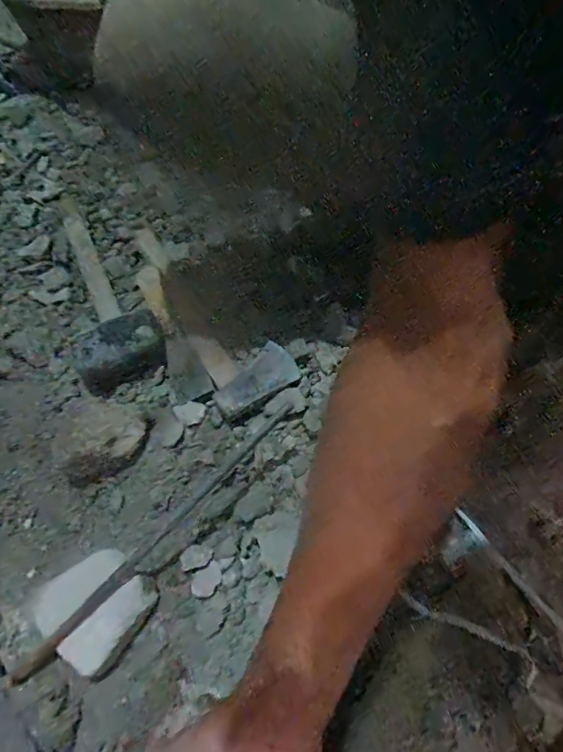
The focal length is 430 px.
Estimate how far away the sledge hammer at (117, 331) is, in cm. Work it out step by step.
Edge pixels: (74, 204), (90, 392)
Real size across the view ≈ 24.3 cm
Size in pixels = √((90 − 74)² + (392 − 204)²) = 189 px
Distance = focal length × real size ÷ size in pixels = 430 × 24.3 ÷ 189 = 55.3 cm
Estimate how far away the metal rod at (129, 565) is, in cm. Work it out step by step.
Edge pixels: (9, 687), (290, 412)
Real size across the view ≈ 38.5 cm
Size in pixels = √((290 − 9)² + (687 − 412)²) = 393 px
Distance = focal length × real size ÷ size in pixels = 430 × 38.5 ÷ 393 = 42.1 cm
